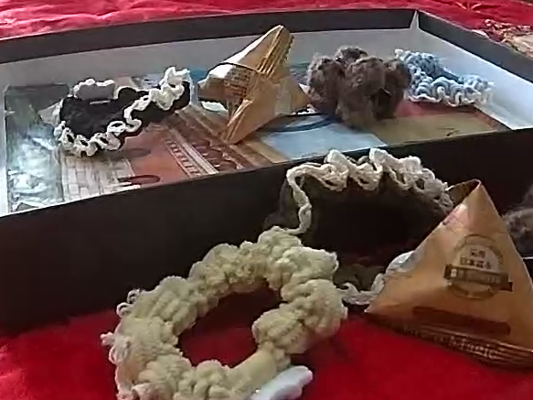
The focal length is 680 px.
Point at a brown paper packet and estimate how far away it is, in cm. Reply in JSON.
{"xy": [463, 290], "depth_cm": 20.3}
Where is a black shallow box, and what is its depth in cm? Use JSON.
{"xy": [58, 262], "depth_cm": 20.0}
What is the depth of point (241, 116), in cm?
31.2
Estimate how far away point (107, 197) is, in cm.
19.6
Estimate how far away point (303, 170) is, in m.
0.214
